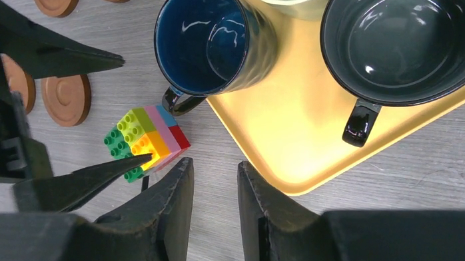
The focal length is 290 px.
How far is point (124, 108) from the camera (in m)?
0.402
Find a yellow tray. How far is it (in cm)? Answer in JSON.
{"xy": [283, 116], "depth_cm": 29.2}
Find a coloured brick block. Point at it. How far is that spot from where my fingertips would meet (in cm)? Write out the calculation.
Where the fingertips would meet: at (214, 165), depth: about 14.9 cm
Coloured brick block: at (134, 125), depth: about 31.7 cm
Ahead = object depth - fingertip depth = 31.7 - 14.9 = 16.8 cm
Right of the fingertips: about -9.1 cm
Down from the fingertips: about -2.4 cm
Straight-line distance = sqrt(ahead^2 + right^2 + down^2) = sqrt(16.8^2 + (-9.1)^2 + (-2.4)^2) = 19.3 cm
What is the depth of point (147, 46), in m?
0.364
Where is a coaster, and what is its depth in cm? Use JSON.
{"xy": [65, 90], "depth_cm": 44.7}
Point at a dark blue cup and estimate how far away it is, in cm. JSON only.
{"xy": [214, 38], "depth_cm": 29.7}
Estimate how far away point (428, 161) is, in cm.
24.1
